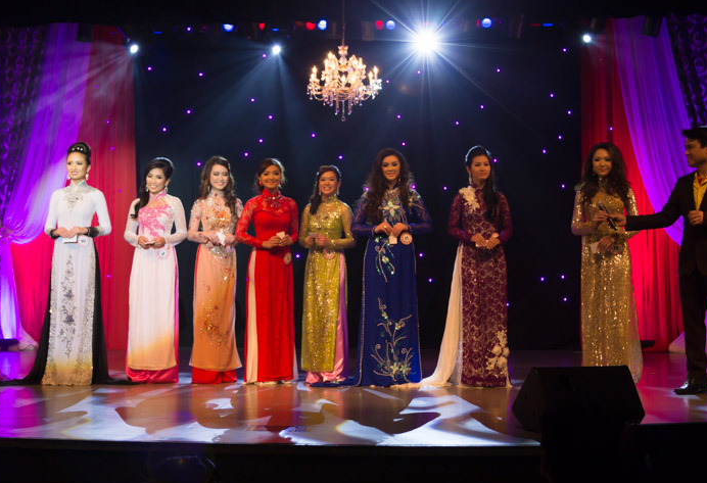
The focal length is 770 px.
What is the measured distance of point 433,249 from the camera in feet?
26.4

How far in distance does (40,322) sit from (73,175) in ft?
9.20

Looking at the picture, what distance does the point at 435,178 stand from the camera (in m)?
8.03

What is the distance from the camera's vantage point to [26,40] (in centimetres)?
776

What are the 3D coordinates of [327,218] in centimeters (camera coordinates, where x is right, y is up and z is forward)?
(-19, 17, 564)

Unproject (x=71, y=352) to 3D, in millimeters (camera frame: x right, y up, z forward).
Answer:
(-2069, -815, 5581)

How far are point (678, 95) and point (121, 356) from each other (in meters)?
5.98

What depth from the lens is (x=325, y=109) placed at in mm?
8160

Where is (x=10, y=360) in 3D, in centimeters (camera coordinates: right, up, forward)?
(-306, -107, 679)

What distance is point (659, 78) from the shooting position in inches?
302

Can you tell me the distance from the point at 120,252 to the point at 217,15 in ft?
10.6

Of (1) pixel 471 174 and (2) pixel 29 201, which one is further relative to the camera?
(2) pixel 29 201

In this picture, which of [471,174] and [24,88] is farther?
[24,88]

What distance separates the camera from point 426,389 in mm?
5384

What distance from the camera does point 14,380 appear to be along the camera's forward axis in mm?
5611

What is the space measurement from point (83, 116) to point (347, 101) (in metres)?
2.77

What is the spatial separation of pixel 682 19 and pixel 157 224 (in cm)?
540

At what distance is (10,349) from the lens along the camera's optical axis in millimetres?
7630

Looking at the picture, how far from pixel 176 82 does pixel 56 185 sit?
5.48 feet

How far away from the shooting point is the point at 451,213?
18.6 ft

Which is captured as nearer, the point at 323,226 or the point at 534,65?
the point at 323,226
